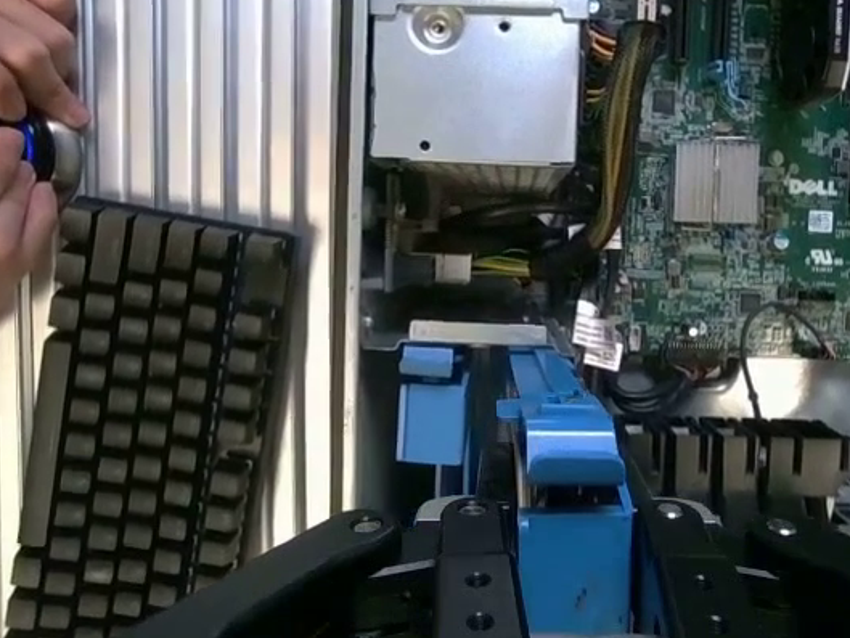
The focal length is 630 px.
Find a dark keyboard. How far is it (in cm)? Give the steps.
Location: (161, 354)
Opposite edges: (35, 421), (257, 453)
Apparent size = sqrt((257 - 35)**2 + (453 - 421)**2) = 224 px
Physical size ~ 11.8 cm
Distance = focal length * physical size / apparent size = 630 * 11.8 / 224 = 33.2 cm
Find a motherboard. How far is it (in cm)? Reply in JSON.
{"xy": [828, 188], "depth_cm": 33.9}
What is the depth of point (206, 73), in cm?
36.1
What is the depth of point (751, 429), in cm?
28.2
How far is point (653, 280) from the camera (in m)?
0.34
